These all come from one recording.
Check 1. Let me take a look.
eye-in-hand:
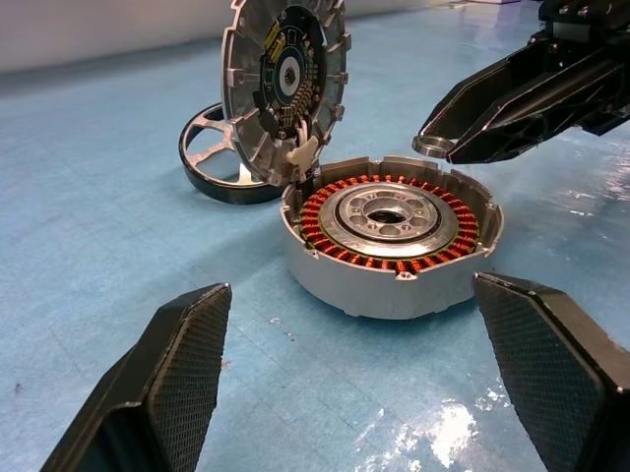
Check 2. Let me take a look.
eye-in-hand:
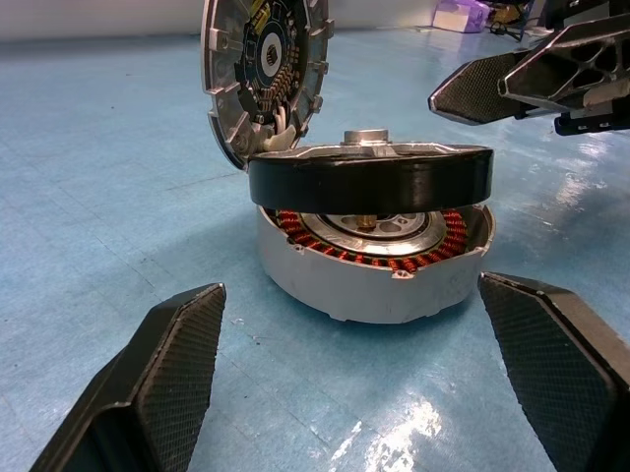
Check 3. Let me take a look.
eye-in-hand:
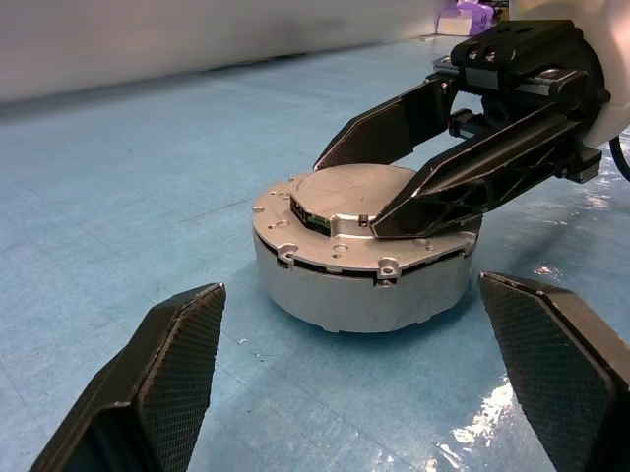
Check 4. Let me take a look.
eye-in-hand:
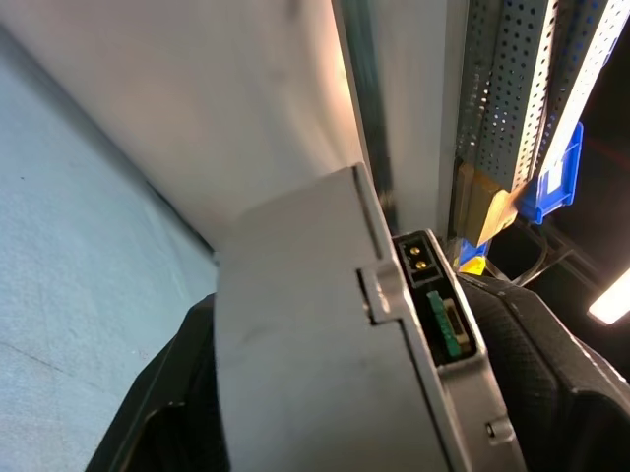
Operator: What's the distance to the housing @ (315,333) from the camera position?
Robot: 0.061 meters
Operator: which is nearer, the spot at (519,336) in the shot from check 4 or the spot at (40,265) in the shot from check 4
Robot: The spot at (519,336) in the shot from check 4
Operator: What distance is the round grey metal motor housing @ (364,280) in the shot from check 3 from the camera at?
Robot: 0.125 meters
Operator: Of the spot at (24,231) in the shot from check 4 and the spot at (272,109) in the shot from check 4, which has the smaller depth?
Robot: The spot at (24,231) in the shot from check 4
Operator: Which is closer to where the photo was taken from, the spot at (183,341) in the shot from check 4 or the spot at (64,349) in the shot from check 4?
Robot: The spot at (183,341) in the shot from check 4
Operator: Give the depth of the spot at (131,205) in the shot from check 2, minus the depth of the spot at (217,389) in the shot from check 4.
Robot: 0.131 meters
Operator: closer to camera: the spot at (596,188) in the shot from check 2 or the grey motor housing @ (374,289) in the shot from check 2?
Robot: The grey motor housing @ (374,289) in the shot from check 2
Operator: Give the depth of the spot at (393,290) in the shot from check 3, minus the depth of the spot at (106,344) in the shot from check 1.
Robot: -0.023 meters
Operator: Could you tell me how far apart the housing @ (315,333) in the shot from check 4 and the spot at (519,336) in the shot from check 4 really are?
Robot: 0.034 meters
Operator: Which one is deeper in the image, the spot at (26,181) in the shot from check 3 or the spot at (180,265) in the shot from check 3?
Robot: The spot at (26,181) in the shot from check 3
